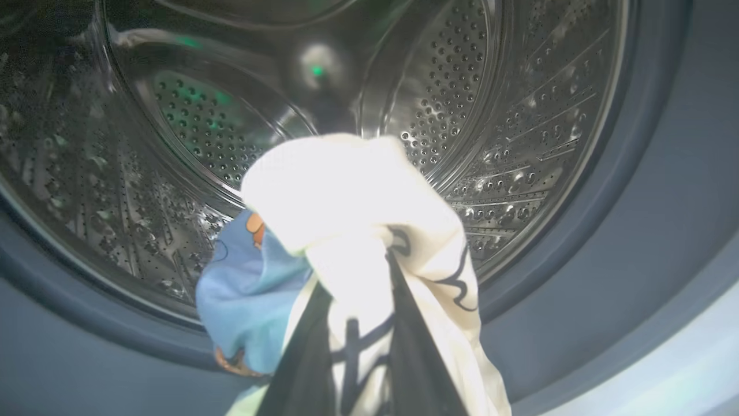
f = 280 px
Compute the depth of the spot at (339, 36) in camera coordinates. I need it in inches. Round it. Approx. 13 inches
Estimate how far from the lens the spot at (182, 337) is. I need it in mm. Approx. 190 millimetres
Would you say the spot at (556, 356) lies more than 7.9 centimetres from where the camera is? Yep
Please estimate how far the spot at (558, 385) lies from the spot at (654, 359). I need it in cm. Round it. Approx. 5 centimetres
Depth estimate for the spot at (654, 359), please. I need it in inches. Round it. Approx. 5 inches
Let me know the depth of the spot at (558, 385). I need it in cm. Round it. Approx. 13 centimetres
